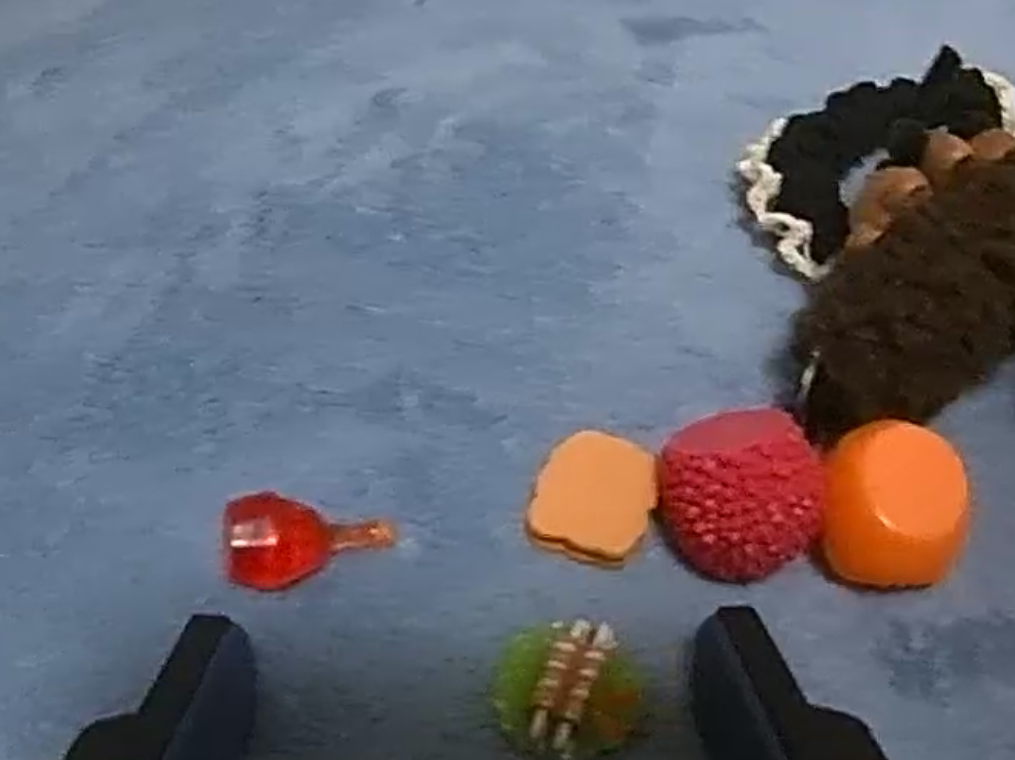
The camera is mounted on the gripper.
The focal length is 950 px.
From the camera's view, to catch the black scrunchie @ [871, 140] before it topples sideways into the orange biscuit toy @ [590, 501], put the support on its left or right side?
left
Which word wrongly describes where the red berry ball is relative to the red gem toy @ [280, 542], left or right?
left
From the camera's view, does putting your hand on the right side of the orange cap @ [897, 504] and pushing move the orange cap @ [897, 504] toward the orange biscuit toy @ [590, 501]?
yes
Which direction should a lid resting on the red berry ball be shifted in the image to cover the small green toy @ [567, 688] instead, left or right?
left
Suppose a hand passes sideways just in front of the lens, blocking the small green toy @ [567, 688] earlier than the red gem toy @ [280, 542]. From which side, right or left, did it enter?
right
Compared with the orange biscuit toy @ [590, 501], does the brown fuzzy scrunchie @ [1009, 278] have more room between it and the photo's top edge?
no
